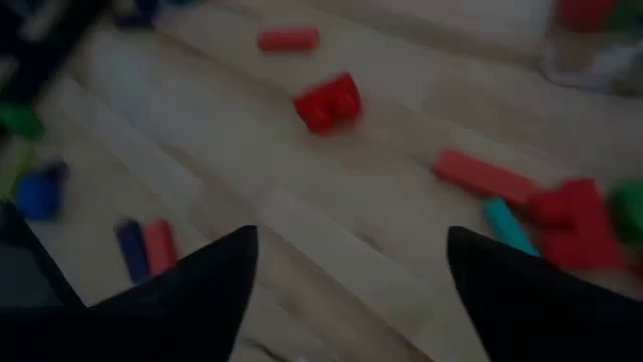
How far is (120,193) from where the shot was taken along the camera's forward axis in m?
0.420

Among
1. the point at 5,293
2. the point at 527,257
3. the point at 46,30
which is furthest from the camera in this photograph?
the point at 46,30

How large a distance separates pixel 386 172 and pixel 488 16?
19.2 centimetres

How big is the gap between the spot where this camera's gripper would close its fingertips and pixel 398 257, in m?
0.190

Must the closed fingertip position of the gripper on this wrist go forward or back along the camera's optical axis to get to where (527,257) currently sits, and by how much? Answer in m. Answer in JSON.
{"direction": "back", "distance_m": 0.028}

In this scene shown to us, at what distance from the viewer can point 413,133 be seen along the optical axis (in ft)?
1.037

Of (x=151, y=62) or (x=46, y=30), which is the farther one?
(x=46, y=30)

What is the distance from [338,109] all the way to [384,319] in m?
0.199

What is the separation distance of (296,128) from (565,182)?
0.248 meters

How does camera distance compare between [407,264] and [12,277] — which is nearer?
[407,264]

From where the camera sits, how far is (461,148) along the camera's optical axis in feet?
0.973

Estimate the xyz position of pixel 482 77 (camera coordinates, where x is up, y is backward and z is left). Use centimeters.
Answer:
(10.0, -31.1, -15.1)

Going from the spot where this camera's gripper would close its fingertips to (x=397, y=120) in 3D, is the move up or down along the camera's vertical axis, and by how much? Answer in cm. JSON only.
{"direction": "up", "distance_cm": 8.0}

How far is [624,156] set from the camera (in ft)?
0.833

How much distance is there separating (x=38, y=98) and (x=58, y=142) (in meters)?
0.127

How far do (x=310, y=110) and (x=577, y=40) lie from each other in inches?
9.88

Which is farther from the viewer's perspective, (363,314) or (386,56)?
(386,56)

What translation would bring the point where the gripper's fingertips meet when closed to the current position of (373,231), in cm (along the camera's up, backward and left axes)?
(-2.7, -19.0, -3.4)

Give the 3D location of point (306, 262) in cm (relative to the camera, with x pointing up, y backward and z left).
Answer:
(-7.6, -31.1, 1.7)

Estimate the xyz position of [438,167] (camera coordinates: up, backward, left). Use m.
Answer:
(0.013, -0.285, -0.100)

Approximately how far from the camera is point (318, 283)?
0.987 ft

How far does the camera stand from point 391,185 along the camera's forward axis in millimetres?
307

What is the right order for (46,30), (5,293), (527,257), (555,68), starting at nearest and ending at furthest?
(527,257) → (555,68) → (5,293) → (46,30)

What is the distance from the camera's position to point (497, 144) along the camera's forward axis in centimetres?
28.7

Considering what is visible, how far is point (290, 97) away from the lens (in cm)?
37.7

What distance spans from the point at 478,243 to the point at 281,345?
257 millimetres

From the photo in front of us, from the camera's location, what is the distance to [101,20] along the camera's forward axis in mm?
561
